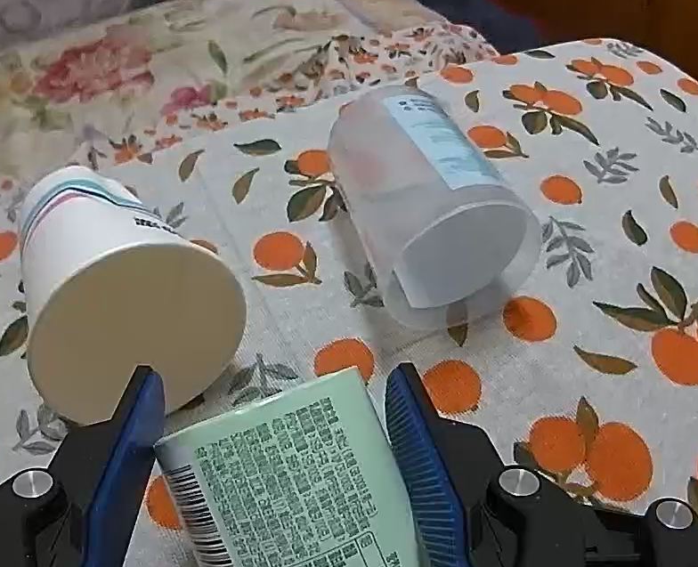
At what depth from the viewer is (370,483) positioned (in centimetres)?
9.9

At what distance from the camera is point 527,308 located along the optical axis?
0.202 meters

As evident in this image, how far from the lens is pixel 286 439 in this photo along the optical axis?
0.312ft

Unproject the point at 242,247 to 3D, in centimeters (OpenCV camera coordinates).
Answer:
(-4.5, -1.5, 23.0)

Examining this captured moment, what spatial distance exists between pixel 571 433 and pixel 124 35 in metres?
1.210

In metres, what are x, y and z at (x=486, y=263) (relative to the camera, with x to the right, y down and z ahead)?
(0.049, -0.007, 0.192)

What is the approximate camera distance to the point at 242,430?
0.095m

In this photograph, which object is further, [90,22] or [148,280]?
[90,22]

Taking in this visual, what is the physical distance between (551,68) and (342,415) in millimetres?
309

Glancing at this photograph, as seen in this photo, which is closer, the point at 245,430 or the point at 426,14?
the point at 245,430

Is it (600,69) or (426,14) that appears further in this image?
(426,14)

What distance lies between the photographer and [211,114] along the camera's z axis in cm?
80.7

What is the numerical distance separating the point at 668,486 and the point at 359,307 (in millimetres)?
131

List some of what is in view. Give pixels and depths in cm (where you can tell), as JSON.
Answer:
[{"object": "pale green printed cup", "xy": [304, 535], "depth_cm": 9.2}, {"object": "clear plastic cup", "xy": [429, 214]}, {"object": "white paper cup", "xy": [126, 286], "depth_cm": 14.1}]

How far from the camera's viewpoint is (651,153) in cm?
26.3

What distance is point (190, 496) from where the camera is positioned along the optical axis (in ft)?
0.307

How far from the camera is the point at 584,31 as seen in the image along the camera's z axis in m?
1.396

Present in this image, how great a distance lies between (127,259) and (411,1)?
3.754 feet
